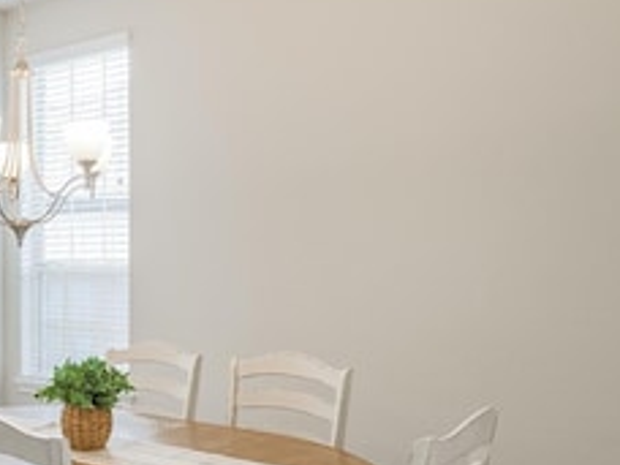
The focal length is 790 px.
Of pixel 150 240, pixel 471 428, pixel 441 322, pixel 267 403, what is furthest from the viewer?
pixel 150 240

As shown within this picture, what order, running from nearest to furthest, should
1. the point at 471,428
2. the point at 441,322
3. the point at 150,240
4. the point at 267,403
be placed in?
the point at 471,428 → the point at 267,403 → the point at 441,322 → the point at 150,240

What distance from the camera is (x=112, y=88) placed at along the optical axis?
433 centimetres

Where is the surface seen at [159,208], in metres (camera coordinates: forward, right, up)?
(4.15, -0.80, 0.13)

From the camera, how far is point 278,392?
9.46 feet

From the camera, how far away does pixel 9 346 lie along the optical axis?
4.61 meters

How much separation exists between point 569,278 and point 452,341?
1.59 ft

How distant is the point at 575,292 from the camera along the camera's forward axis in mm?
3314

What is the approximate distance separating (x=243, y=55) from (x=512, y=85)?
1231mm

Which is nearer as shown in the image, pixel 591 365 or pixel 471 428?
pixel 471 428

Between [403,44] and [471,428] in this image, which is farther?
[403,44]

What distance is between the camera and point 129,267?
13.9 ft

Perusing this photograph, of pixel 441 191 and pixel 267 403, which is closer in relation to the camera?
pixel 267 403

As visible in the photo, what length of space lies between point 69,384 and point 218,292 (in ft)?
5.65

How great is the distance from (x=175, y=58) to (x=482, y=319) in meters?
1.96

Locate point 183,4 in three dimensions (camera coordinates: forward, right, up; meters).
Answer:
(4.12, -0.67, 1.17)

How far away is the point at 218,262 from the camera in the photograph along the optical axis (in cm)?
398

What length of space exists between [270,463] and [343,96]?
194 cm

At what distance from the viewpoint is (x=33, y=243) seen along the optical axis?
4595 mm

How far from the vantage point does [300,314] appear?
12.4 ft

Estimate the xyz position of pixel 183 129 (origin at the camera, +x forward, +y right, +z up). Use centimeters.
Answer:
(409, -66, 53)

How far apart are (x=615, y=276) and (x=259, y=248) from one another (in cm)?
144

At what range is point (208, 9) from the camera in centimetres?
406
